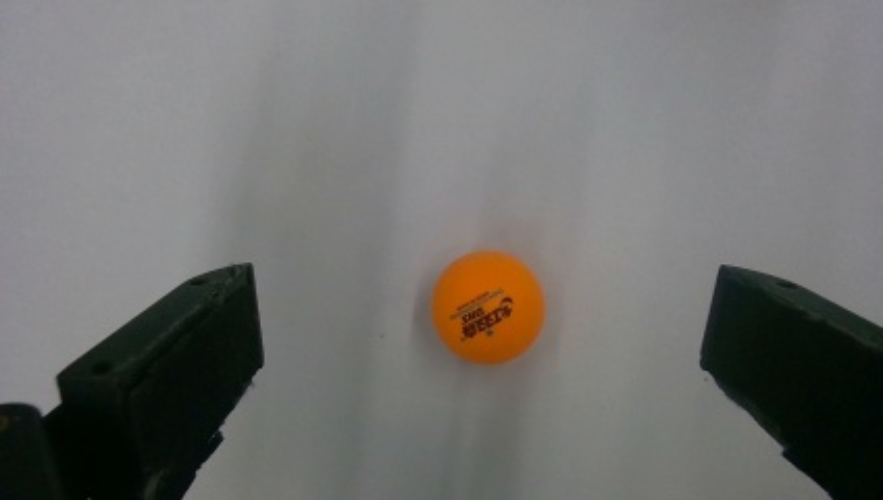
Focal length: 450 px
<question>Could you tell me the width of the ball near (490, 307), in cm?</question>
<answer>3.8 cm.</answer>
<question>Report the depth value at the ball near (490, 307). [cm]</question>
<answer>14.4 cm.</answer>
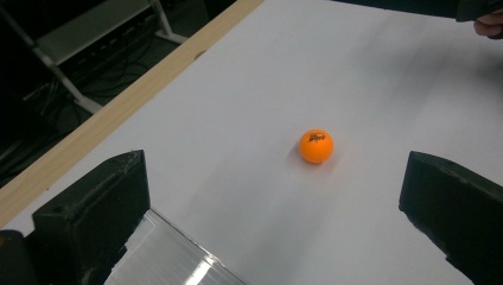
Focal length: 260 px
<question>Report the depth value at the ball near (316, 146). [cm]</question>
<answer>29.3 cm.</answer>
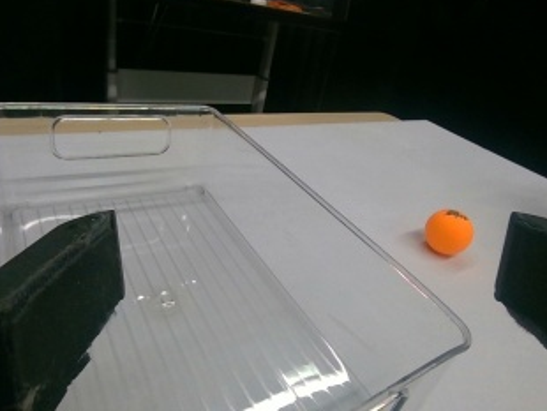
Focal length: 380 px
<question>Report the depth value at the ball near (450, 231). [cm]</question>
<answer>32.7 cm.</answer>
